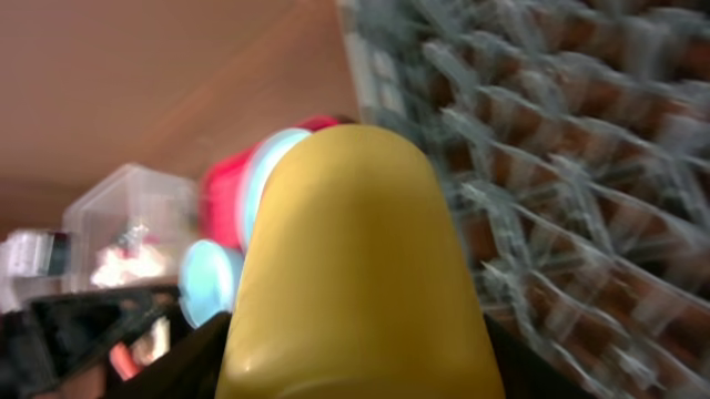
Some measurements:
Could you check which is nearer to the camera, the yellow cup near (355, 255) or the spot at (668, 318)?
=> The yellow cup near (355, 255)
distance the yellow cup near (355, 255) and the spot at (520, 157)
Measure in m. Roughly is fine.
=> 0.25 m
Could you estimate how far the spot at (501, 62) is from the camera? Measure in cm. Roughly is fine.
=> 30 cm
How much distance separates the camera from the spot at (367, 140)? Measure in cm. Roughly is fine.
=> 10 cm
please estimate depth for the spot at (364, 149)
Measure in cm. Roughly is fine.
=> 10 cm
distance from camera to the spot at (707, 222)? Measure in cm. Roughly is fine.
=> 21 cm
